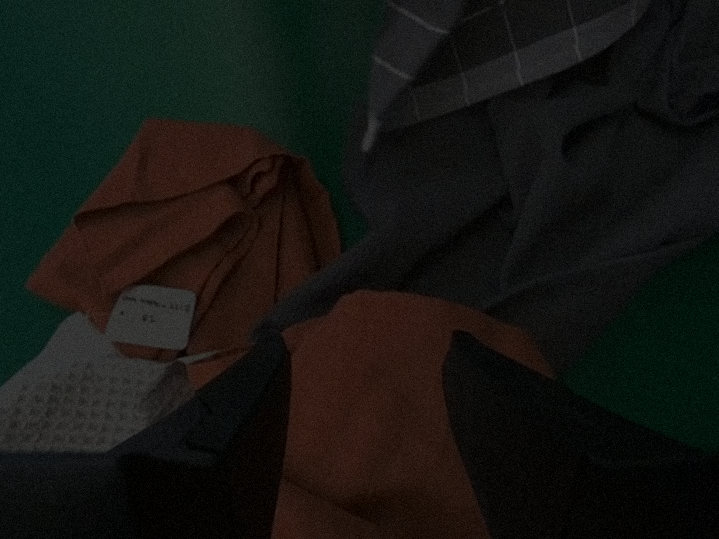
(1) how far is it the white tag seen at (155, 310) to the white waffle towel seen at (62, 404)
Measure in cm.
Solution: 7.0 centimeters
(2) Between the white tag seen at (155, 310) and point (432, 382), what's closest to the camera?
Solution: point (432, 382)
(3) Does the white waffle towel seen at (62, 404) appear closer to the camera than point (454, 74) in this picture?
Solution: yep
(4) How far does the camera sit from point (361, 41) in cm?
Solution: 37.2 centimeters
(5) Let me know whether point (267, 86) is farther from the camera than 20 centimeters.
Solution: yep
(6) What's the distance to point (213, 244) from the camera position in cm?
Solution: 28.8 centimeters
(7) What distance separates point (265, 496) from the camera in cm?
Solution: 7.8 centimeters
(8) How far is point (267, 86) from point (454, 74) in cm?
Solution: 13.6 centimeters
